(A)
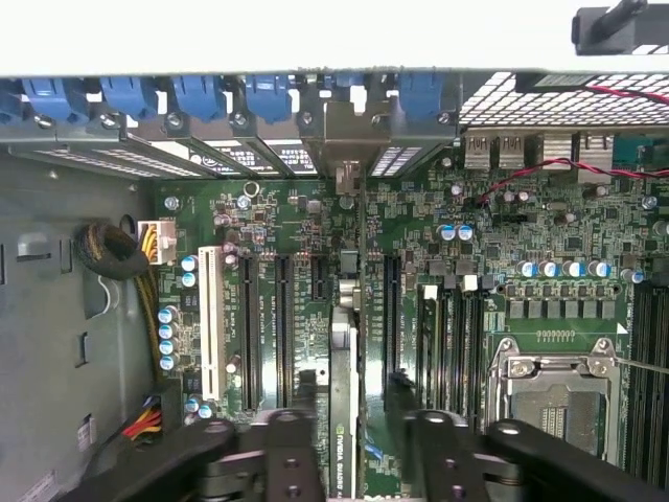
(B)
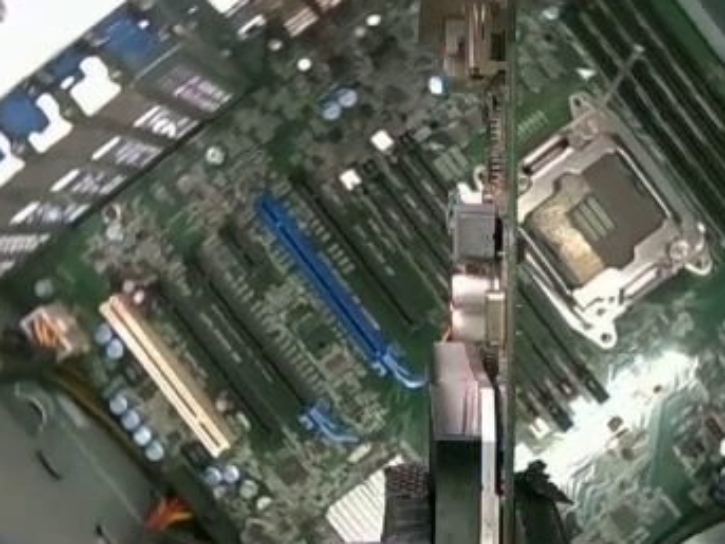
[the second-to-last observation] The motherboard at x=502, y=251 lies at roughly 23.3 cm from the camera.
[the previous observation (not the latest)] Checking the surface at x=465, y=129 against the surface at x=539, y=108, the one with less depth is the surface at x=539, y=108.
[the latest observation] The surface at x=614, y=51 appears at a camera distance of 37.0 cm.
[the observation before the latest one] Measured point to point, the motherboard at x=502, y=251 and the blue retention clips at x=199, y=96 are 18.4 cm apart.
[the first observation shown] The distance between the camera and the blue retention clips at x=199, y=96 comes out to 11.1 cm.
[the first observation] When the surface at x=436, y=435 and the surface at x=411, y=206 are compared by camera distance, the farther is the surface at x=411, y=206.
